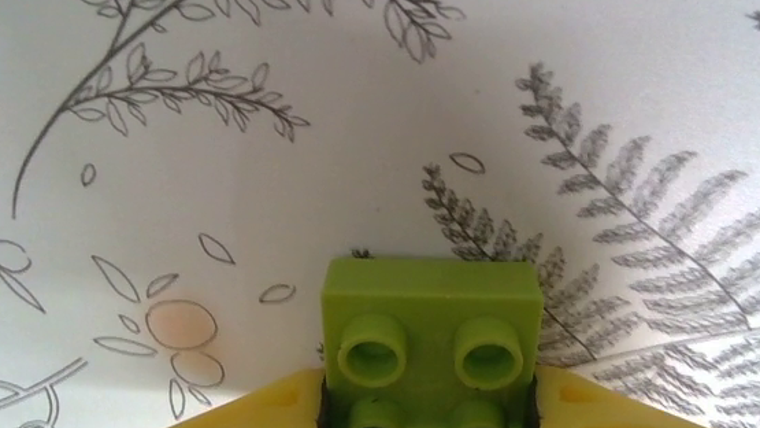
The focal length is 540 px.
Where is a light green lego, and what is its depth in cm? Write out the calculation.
Location: (432, 338)
Endpoints: (330, 394), (526, 394)
Size in the image = 526 - 330 = 196 px
Physical size ≈ 3.0 cm
Depth = focal length × physical size / size in the image = 540 × 3.0 / 196 = 8.3 cm
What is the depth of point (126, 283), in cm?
9.0
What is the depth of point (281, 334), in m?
0.093
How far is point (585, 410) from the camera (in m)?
0.074
